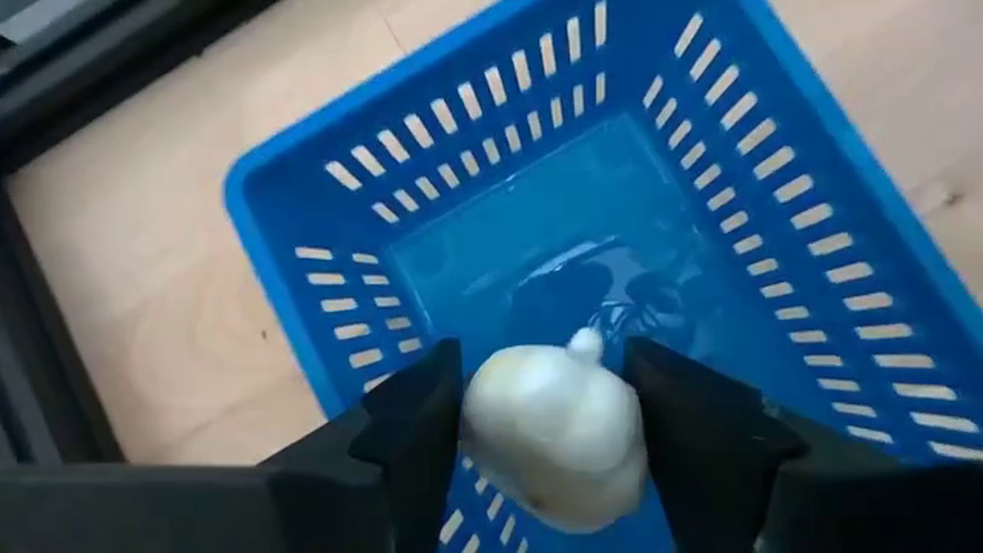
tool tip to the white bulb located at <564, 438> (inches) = 1
